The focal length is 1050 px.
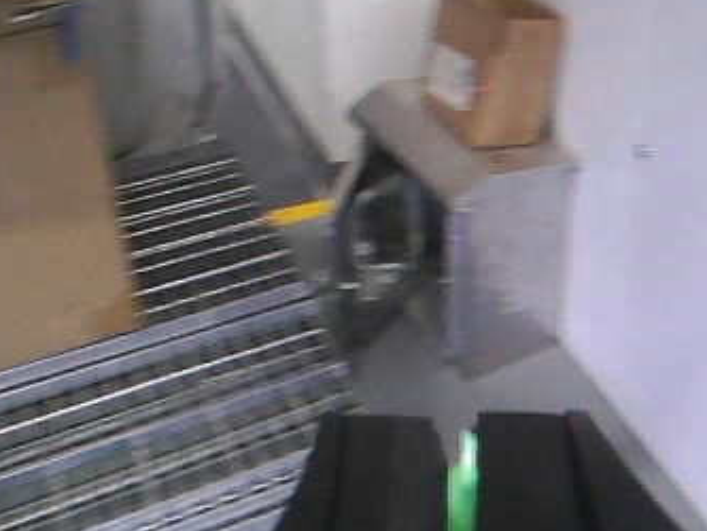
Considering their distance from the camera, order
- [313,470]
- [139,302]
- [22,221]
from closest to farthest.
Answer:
[313,470], [22,221], [139,302]

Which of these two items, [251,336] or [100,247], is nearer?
[100,247]

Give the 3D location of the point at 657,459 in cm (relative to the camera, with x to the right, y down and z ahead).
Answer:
(43.5, 27.9, 148.4)

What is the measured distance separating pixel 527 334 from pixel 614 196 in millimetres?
329

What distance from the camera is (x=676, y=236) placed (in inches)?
50.35

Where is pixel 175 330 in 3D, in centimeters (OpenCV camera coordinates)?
(-23.9, 8.7, 145.7)

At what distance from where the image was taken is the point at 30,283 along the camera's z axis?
53.04 inches

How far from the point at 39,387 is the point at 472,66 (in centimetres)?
71.4

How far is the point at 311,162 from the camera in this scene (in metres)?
2.084

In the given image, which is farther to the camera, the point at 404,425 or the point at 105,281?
the point at 105,281

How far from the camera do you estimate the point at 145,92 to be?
1.831 metres

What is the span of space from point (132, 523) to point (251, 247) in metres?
0.452

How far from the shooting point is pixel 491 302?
5.158 ft

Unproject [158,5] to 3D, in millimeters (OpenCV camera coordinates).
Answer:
(-321, -431, 1756)

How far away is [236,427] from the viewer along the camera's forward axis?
55.22 inches

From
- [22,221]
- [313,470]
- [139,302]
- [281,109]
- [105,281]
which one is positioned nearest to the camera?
[313,470]

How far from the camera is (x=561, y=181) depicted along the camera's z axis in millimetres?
1489

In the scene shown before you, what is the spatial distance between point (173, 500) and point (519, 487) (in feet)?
4.162

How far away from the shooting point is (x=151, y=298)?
4.950 feet

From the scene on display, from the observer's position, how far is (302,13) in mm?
1886

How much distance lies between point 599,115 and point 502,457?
1338 mm

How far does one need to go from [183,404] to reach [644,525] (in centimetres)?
135.8

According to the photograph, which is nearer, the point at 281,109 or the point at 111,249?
the point at 111,249
